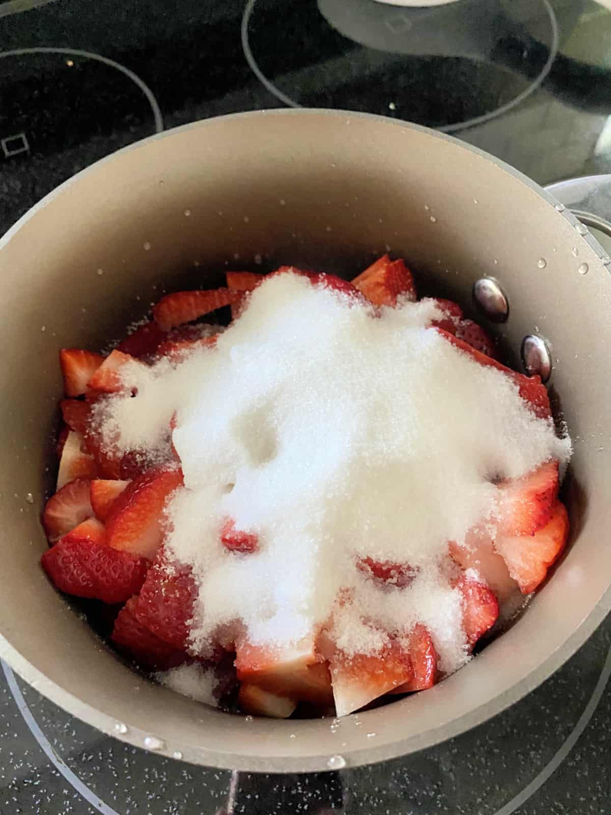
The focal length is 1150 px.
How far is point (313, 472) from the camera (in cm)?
33.7
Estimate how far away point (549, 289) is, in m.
0.360
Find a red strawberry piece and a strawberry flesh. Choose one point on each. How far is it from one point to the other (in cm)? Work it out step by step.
Red strawberry piece: pixel (521, 381), depth ≈ 36.6 cm
Strawberry flesh: pixel (534, 549), depth ≈ 33.3 cm
Difference across the image ≈ 5.0 cm
Depth difference = 36.6 − 33.3 = 3.3 cm
Total distance = √(difference across the image² + depth difference²) = √(5.0² + 3.3²) = 6.0 cm
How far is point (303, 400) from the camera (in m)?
0.353
